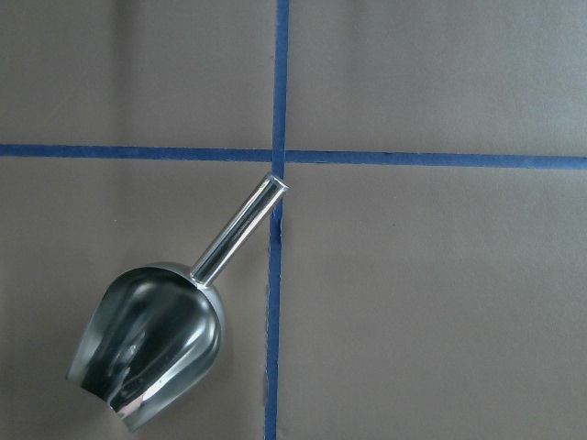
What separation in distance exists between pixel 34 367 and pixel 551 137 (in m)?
0.47

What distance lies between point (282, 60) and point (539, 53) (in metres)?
0.21

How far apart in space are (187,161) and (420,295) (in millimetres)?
221

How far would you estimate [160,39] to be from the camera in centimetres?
34.8

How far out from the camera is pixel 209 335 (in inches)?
12.48

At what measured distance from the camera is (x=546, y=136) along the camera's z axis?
340 mm

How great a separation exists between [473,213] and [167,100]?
26.7 centimetres

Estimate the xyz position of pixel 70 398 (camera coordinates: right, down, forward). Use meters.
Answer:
(-0.190, 0.152, 0.358)

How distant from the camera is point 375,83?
0.34 meters

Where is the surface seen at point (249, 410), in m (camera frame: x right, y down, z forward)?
(-0.037, 0.160, 0.353)

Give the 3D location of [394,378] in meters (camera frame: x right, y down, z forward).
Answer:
(0.082, 0.131, 0.349)

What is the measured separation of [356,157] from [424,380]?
19.2 cm

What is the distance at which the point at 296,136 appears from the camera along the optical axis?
1.137 ft

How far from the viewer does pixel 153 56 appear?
348 mm

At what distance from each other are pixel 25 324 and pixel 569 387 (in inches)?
17.92

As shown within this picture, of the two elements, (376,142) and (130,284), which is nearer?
(130,284)

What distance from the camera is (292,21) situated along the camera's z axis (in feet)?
1.13

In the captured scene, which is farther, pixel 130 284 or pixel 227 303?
pixel 227 303

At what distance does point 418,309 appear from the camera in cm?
34.7

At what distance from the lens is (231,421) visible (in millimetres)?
354
